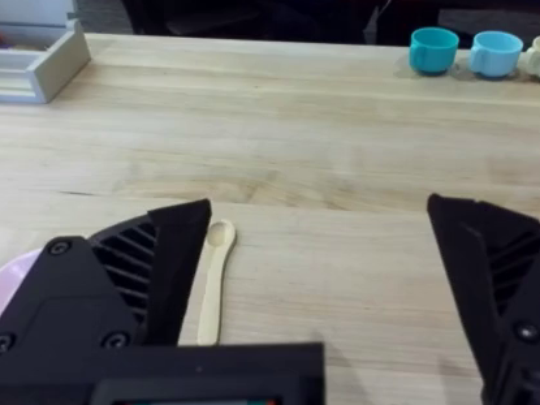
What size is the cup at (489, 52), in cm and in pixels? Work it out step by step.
Actual size ≈ 5.2 cm
Endpoints: (473, 48), (517, 59)
Size in pixels = sqrt((517 - 473)^2 + (59 - 48)^2) = 45 px
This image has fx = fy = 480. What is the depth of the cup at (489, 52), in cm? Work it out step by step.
Depth = focal length * actual size / size in pixels = 480 * 5.2 / 45 = 55.5 cm
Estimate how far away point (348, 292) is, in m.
0.338
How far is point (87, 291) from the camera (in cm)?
12.3
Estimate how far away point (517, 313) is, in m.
0.112
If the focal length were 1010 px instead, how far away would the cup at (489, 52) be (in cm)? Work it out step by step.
Depth = focal length * actual size / size in pixels = 1010 * 5.2 / 45 = 116.7 cm
